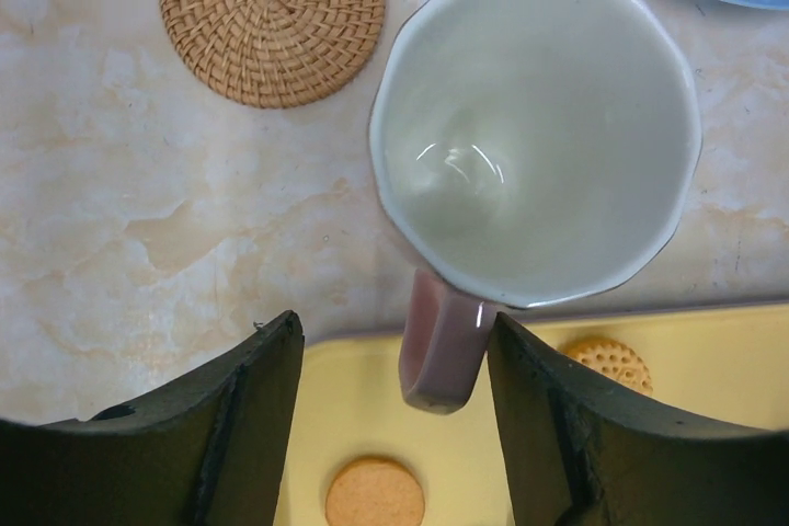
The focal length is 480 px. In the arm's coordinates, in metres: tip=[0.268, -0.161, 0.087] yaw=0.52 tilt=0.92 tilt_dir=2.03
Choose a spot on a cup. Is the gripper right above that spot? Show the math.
Cup: pixel (493, 180)
Where the gripper would land: (381, 311)
Error right in the picture ~ 0.053 m
Error up in the picture ~ 0.062 m
Picture right, in the arm's axes = (cos(yaw), sin(yaw)) = (cos(0.52), sin(0.52)) = (0.868, 0.497)
Picture up, in the arm's axes = (-sin(yaw), cos(yaw)) = (-0.497, 0.868)
Move = error right * picture right + error up * picture up = 0.053 * (0.868, 0.497) + 0.062 * (-0.497, 0.868) = (0.015, 0.080) m
Goal = tip + move = (0.268, -0.161) + (0.015, 0.080) = (0.283, -0.081) m
Length of the move = sqrt(0.015**2 + 0.080**2) = 0.081 m
Lined up (within 0.02 m)? 0.081 >= 0.02, so no
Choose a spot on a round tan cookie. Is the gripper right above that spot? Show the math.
Round tan cookie: pixel (374, 493)
Where the gripper would land: (381, 311)
Error right in the picture ~ -0.004 m
Error up in the picture ~ -0.079 m
Picture right, in the arm's axes = (cos(yaw), sin(yaw)) = (cos(0.52), sin(0.52)) = (0.868, 0.497)
Picture up, in the arm's axes = (-sin(yaw), cos(yaw)) = (-0.497, 0.868)
Move = error right * picture right + error up * picture up = -0.004 * (0.868, 0.497) + (-0.079) * (-0.497, 0.868) = (0.036, -0.071) m
Goal = tip + move = (0.268, -0.161) + (0.036, -0.071) = (0.304, -0.232) m
Length of the move = sqrt(0.036**2 + (-0.071)**2) = 0.080 m
Lined up (within 0.02 m)? 0.080 >= 0.02, so no
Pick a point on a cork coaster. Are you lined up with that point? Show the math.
Cork coaster: pixel (274, 52)
Where the gripper would land: (381, 311)
Error right in the picture ~ -0.049 m
Error up in the picture ~ 0.117 m
Picture right, in the arm's axes = (cos(yaw), sin(yaw)) = (cos(0.52), sin(0.52)) = (0.868, 0.497)
Picture up, in the arm's axes = (-sin(yaw), cos(yaw)) = (-0.497, 0.868)
Move = error right * picture right + error up * picture up = -0.049 * (0.868, 0.497) + 0.117 * (-0.497, 0.868) = (-0.101, 0.077) m
Goal = tip + move = (0.268, -0.161) + (-0.101, 0.077) = (0.167, -0.084) m
Length of the move = sqrt((-0.101)**2 + 0.077**2) = 0.127 m
Lined up (within 0.02 m)? 0.127 >= 0.02, so no
